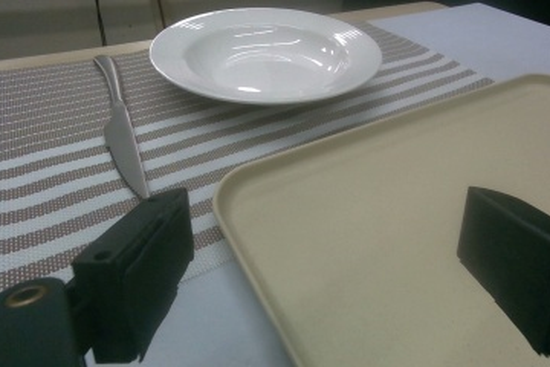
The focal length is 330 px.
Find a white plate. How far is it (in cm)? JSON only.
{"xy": [255, 55], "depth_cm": 35.5}
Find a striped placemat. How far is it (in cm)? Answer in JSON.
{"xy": [54, 194], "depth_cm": 20.6}
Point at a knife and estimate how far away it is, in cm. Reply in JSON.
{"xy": [118, 129], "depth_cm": 25.3}
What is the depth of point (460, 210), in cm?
21.3
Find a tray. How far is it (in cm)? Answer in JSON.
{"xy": [339, 211], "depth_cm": 20.6}
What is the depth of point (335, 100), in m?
0.30
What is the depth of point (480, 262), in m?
0.09
